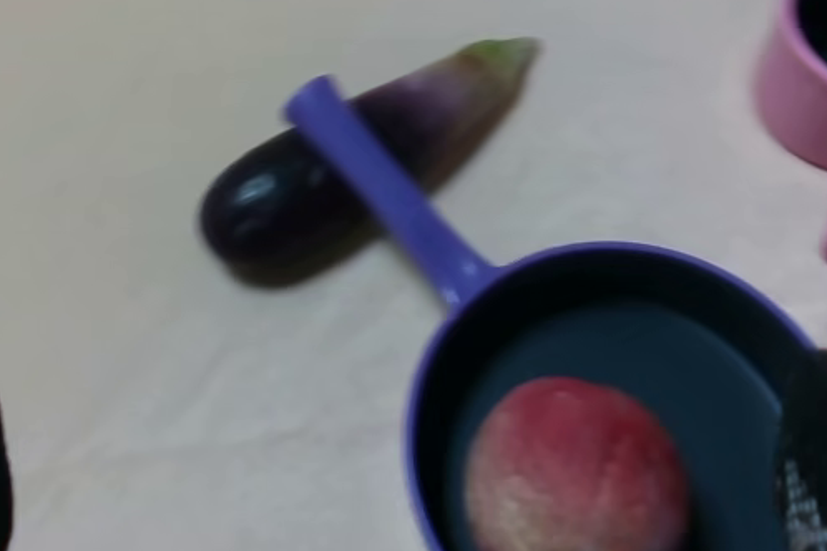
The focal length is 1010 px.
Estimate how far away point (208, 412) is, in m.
0.374
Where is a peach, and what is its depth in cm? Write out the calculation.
Location: (575, 470)
Edge pixels: (465, 481), (685, 481)
Span in the image = 685 - 465 = 220 px
Actual span: about 6.4 cm
Distance from the camera = focal length * actual span / span in the image = 1010 * 6.4 / 220 = 29.4 cm
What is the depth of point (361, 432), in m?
0.367
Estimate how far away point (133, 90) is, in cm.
45.7
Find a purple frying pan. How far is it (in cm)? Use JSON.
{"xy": [648, 321], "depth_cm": 37.9}
